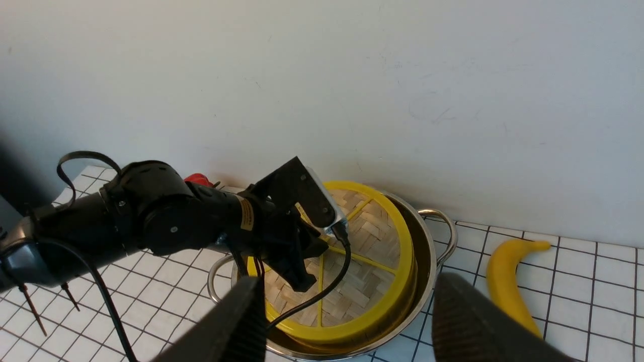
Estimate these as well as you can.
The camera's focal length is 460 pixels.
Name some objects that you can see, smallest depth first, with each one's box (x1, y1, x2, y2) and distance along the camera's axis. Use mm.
1. yellow woven basket: [265, 181, 417, 350]; 554 mm
2. metal pot: [207, 191, 457, 361]; 561 mm
3. yellow banana: [487, 239, 550, 337]; 583 mm

